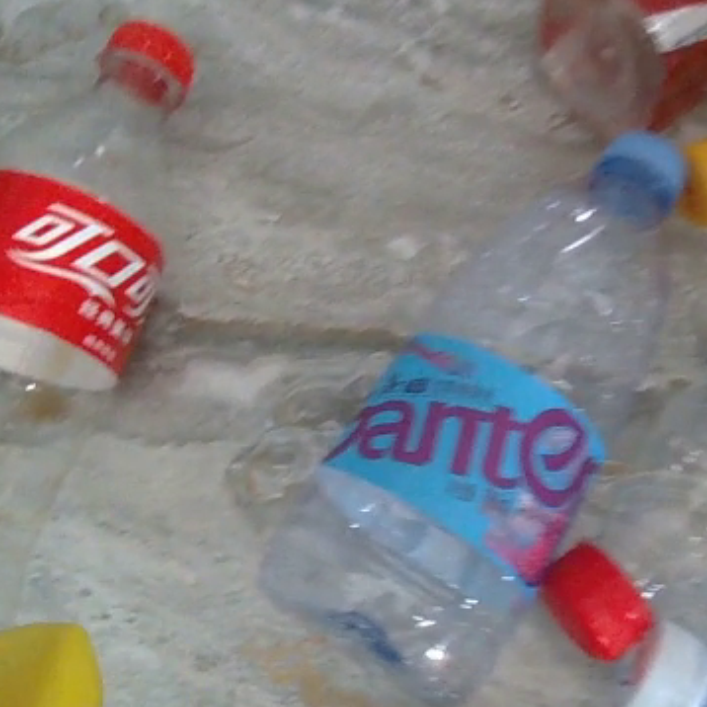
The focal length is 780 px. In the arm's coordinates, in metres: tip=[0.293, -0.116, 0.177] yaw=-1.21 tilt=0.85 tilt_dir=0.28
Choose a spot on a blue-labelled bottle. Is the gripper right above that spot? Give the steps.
Blue-labelled bottle: at (463, 467)
Going straight down, the gripper lands at: (442, 687)
Error right in the image ≈ 0.003 m
Error up in the image ≈ 0.051 m
Image right, in the arm's axes = (cos(yaw), sin(yaw)) = (cos(-1.21), sin(-1.21)) = (0.353, -0.936)
Image up, in the arm's axes = (-sin(yaw), cos(yaw)) = (0.936, 0.353)
Move = error right * image right + error up * image up = 0.003 * (0.353, -0.936) + 0.051 * (0.936, 0.353) = (0.049, 0.015) m
Goal = tip + move = (0.293, -0.116) + (0.049, 0.015) = (0.342, -0.101) m
Distance to move = sqrt(0.049^2 + 0.015^2) = 0.051 m
Lined up (within 0.02 m)? 0.051 >= 0.02, so no
